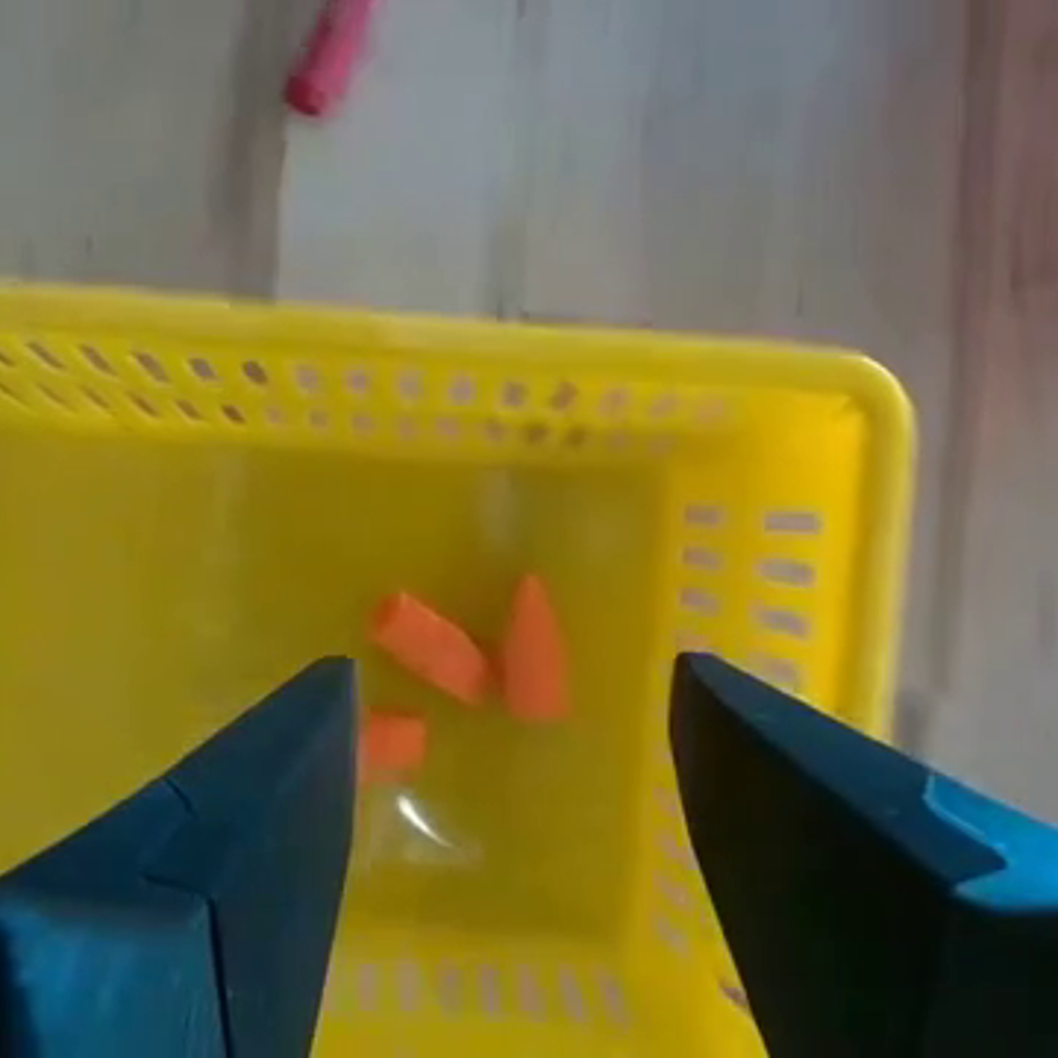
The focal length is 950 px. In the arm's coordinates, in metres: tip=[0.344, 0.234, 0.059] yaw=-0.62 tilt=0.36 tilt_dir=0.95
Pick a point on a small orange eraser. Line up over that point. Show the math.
Small orange eraser: at (395, 736)
Where the gripper would land: (497, 636)
Gap right in the image ≈ -0.018 m
Gap up in the image ≈ -0.016 m
Image right, in the arm's axes = (cos(yaw), sin(yaw)) = (cos(-0.62), sin(-0.62)) = (0.814, -0.581)
Image up, in the arm's axes = (-sin(yaw), cos(yaw)) = (0.581, 0.814)
Move = gap right · image right + gap up · image up = -0.018 · (0.814, -0.581) + (-0.016) · (0.581, 0.814) = (-0.024, -0.003) m
Target = tip + move = (0.344, 0.234) + (-0.024, -0.003) = (0.320, 0.231) m
Distance to move = √((-0.024)² + (-0.003)²) = 0.024 m
Lined up already (within 0.02 m)? 0.024 ≥ 0.02, so no
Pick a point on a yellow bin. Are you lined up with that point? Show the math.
Yellow bin: at (27, 509)
Where the gripper would land: (497, 636)
Gap right in the image ≈ -0.082 m
Gap up in the image ≈ 0.022 m
Image right, in the arm's axes = (cos(yaw), sin(yaw)) = (cos(-0.62), sin(-0.62)) = (0.814, -0.581)
Image up, in the arm's axes = (-sin(yaw), cos(yaw)) = (0.581, 0.814)
Move = gap right · image right + gap up · image up = -0.082 · (0.814, -0.581) + 0.022 · (0.581, 0.814) = (-0.054, 0.066) m
Target = tip + move = (0.344, 0.234) + (-0.054, 0.066) = (0.290, 0.300) m
Distance to move = √((-0.054)² + 0.066²) = 0.085 m
Lined up (within 0.02 m)? 0.085 ≥ 0.02, so no
